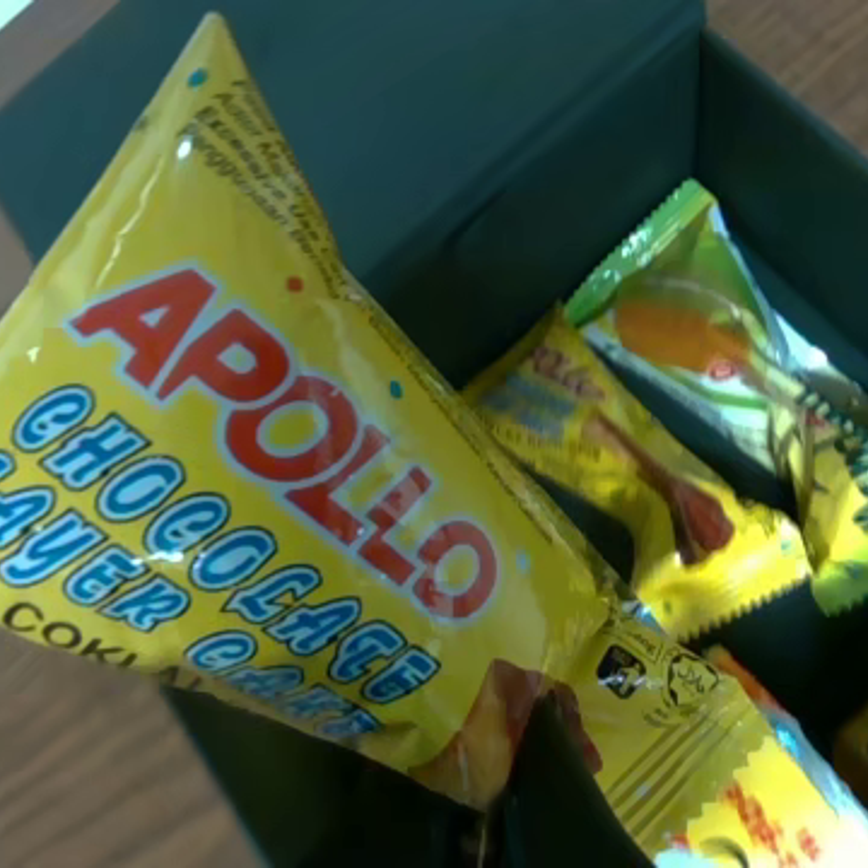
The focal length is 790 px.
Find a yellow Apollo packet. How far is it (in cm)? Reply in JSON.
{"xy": [717, 543], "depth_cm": 19.3}
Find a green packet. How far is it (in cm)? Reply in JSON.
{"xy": [669, 309], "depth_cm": 21.5}
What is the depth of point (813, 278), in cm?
22.1
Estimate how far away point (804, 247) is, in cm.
21.3
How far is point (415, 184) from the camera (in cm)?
19.6
